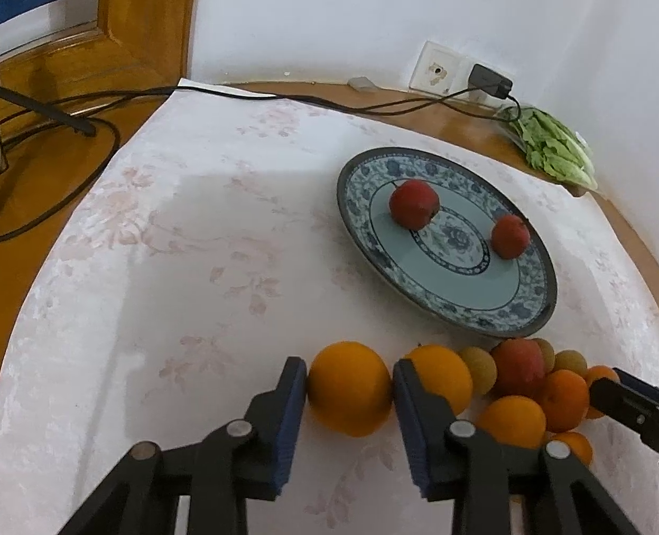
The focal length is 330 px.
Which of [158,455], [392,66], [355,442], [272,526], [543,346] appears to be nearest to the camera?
[158,455]

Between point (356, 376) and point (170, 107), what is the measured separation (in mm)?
292

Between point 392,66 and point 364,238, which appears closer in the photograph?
point 364,238

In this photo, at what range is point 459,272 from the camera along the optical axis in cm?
19.7

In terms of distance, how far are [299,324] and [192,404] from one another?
0.062 m

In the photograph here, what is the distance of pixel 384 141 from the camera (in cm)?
30.7

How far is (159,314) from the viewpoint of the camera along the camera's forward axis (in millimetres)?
135

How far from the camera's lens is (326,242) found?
19.0 centimetres

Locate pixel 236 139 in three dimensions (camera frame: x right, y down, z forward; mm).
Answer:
(-75, -103, 239)

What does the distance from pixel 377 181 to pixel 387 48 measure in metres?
0.293

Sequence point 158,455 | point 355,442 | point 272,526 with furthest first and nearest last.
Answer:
point 355,442, point 272,526, point 158,455

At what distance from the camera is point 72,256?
13.7 centimetres

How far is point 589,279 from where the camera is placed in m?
0.253

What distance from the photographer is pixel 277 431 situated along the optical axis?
7.6 cm

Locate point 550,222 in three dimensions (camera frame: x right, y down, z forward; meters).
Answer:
(0.246, -0.054, 0.299)

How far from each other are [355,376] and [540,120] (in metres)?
0.534

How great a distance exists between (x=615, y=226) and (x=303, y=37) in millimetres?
586

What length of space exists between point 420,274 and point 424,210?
0.041 m

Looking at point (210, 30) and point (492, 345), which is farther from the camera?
point (210, 30)

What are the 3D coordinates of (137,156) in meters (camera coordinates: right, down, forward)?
(-0.143, -0.084, 0.199)

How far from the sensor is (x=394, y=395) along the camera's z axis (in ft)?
0.350

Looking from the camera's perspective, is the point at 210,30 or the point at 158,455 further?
the point at 210,30

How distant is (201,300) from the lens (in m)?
0.146
